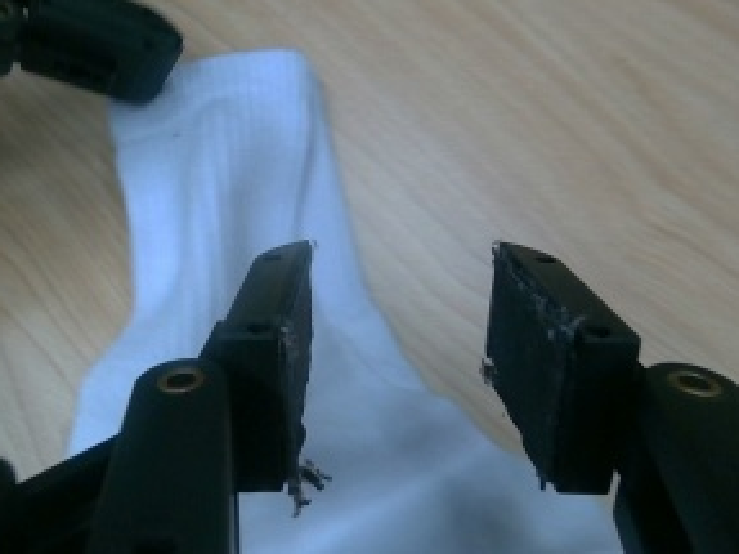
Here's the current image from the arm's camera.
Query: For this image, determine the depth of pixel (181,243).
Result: 17.6 cm.
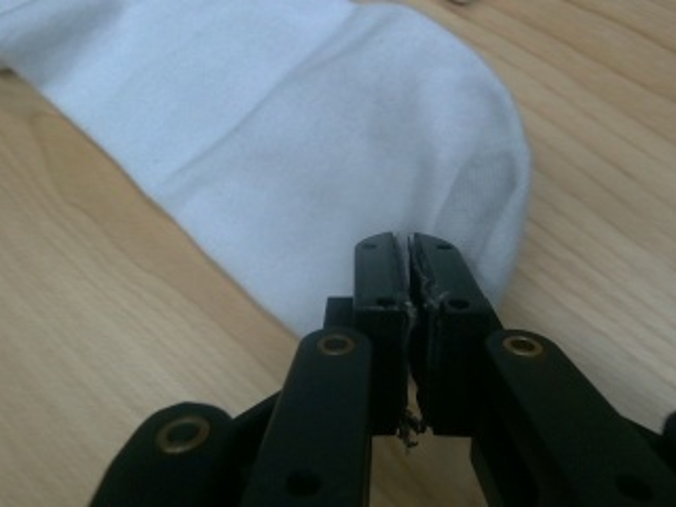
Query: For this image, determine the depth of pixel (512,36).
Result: 13.4 cm.
